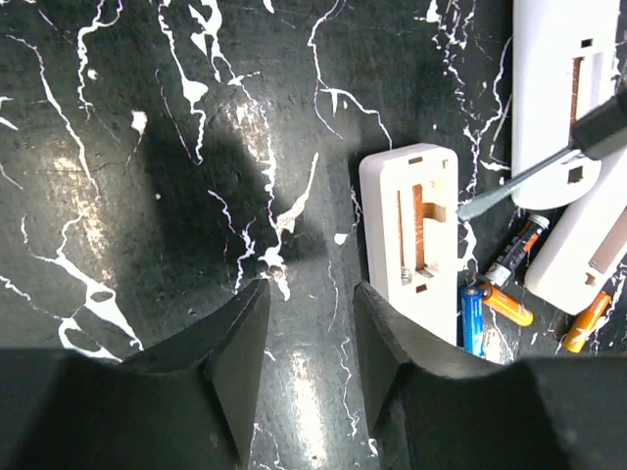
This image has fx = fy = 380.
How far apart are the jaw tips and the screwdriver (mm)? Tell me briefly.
Distance is 104mm.

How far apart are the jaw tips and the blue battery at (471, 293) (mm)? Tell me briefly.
I'd put it at 100mm.

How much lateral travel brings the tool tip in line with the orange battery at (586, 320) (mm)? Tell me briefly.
Around 178mm right.

